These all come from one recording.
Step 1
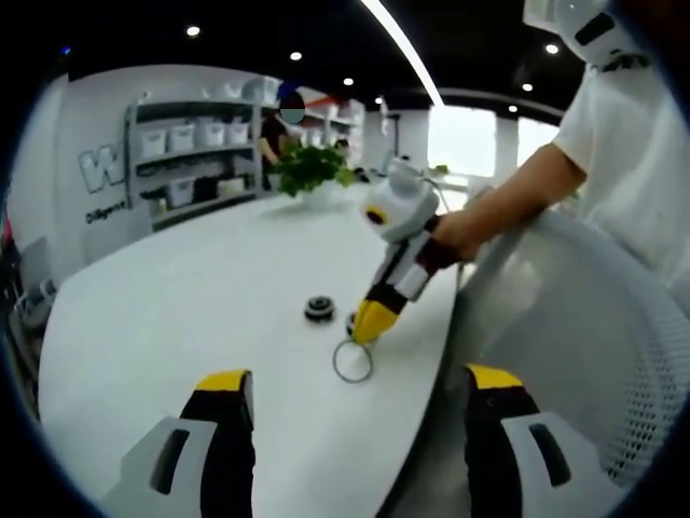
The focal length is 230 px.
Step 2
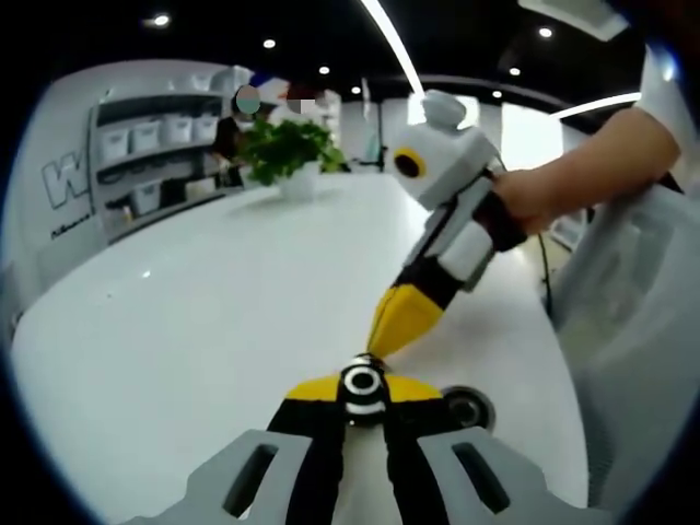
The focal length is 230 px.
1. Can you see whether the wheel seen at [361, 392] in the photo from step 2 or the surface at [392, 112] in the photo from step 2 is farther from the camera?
surface at [392, 112] in the photo from step 2
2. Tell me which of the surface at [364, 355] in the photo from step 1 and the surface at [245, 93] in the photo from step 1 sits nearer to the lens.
surface at [364, 355] in the photo from step 1
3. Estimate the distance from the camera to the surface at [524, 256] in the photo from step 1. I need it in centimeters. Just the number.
23.3
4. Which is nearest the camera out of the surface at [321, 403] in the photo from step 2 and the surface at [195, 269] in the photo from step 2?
surface at [321, 403] in the photo from step 2
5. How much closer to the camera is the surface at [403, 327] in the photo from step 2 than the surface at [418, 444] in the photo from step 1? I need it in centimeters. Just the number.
2.8
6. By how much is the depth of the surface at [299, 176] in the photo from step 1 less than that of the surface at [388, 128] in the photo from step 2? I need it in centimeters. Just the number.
371.5
